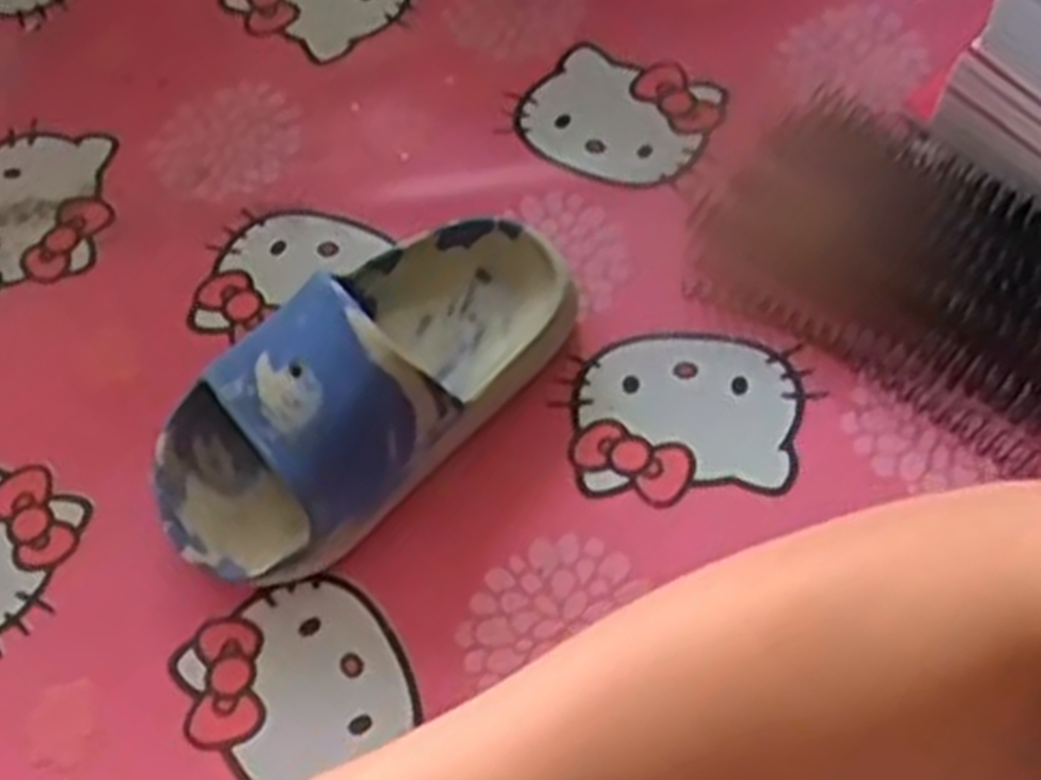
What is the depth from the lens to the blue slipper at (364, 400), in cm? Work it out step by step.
Opposite edges: (180, 556), (528, 228)
Physical span across the line of sight ~ 17.4 cm
Span in pixels = sqrt((528 - 180)**2 + (556 - 228)**2) = 478 px
Focal length ~ 1300 px
Depth = focal length * physical span / span in pixels = 1300 * 17.4 / 478 = 47.3 cm
